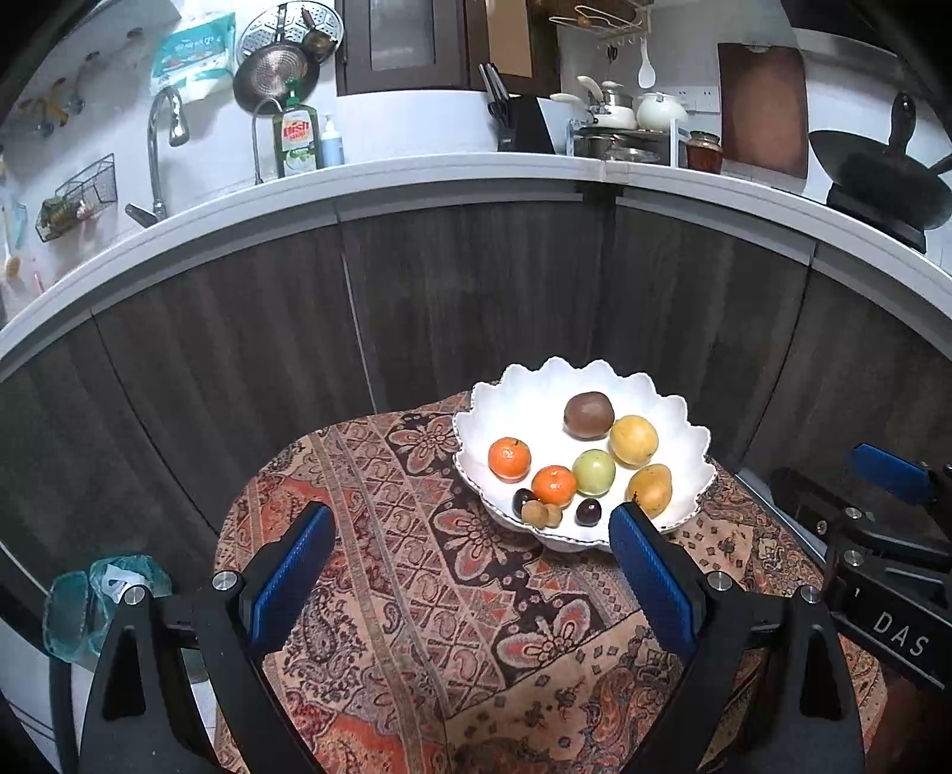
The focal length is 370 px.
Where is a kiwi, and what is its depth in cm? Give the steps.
Position in the image: (588, 415)
Edge pixels: (589, 392), (589, 440)
Span in pixels = 440 - 392 = 48 px
Real span ≈ 5.8 cm
Distance from the camera = focal length · real span / span in pixels = 370 · 5.8 / 48 = 44.7 cm
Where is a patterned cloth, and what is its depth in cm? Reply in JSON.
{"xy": [417, 572], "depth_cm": 31.2}
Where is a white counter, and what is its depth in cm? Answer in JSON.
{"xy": [417, 173], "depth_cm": 39.7}
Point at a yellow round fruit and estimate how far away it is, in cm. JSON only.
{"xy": [632, 439], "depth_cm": 37.3}
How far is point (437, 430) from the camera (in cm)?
47.3
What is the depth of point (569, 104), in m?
0.84
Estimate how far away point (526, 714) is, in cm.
20.0
